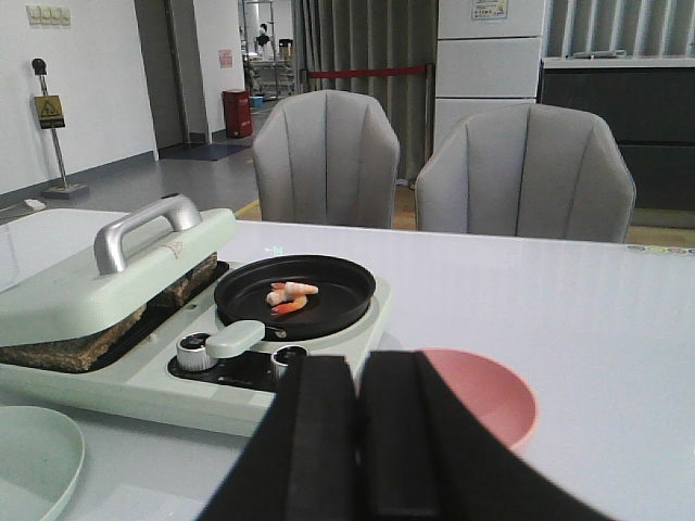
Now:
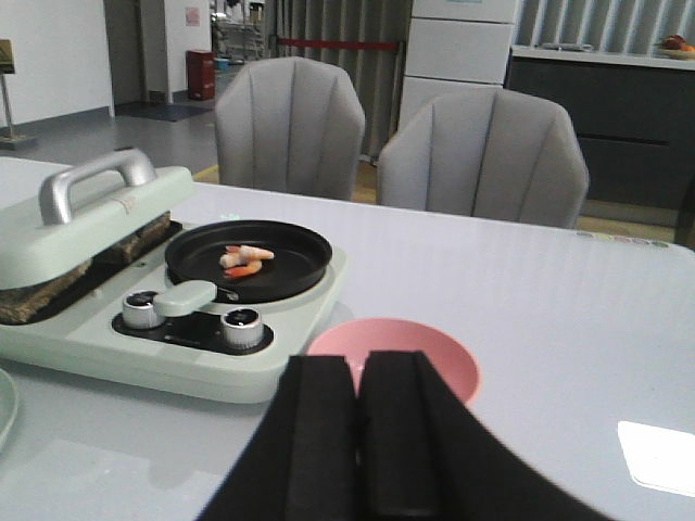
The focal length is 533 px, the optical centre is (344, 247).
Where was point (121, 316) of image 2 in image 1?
[176, 359]
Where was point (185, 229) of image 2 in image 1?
[231, 269]
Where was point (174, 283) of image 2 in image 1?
[224, 324]
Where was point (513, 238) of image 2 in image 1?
[560, 255]
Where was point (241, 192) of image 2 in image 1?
[283, 227]
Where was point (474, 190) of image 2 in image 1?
[515, 208]
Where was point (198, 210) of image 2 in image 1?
[243, 248]
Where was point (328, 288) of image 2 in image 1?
[374, 320]
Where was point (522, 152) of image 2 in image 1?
[563, 166]
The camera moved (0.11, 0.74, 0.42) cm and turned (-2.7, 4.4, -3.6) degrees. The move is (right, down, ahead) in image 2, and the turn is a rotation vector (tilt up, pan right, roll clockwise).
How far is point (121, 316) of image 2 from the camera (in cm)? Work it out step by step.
In image 1: (176, 359)
Lens distortion: small
With the camera's turn undone = (176, 359) rotated by (2.7, -4.4, 3.6) degrees = (125, 324)
Shift in y = 324 - 316 = 8 px, too small to triangulate
Depth by eye ~ 44.4 cm
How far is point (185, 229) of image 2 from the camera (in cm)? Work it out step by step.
In image 1: (231, 269)
Lens distortion: small
With the camera's turn undone = (231, 269) rotated by (2.7, -4.4, 3.6) degrees = (187, 235)
Shift in y = 235 - 229 = 6 px, too small to triangulate
Depth by eye ~ 63.0 cm
